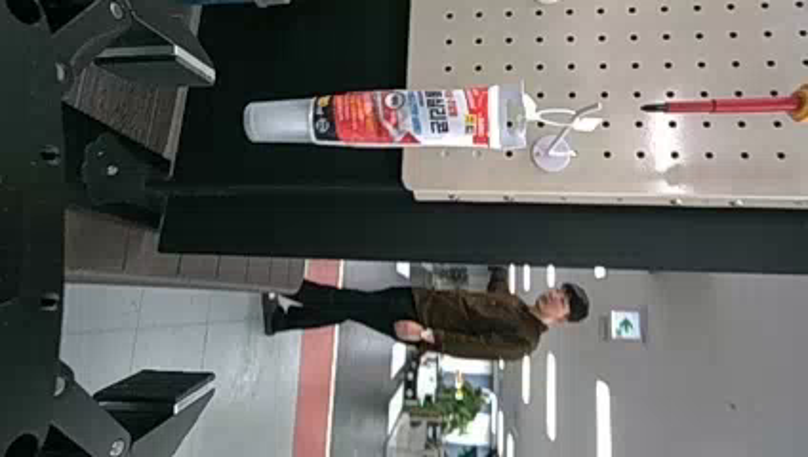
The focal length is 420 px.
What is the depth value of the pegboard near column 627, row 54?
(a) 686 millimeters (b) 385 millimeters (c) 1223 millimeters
b
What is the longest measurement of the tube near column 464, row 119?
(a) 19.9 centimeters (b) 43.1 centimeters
a
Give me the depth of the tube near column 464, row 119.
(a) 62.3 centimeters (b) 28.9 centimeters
b
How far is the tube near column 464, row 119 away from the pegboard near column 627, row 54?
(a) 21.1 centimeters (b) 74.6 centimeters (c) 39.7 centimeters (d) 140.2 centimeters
a
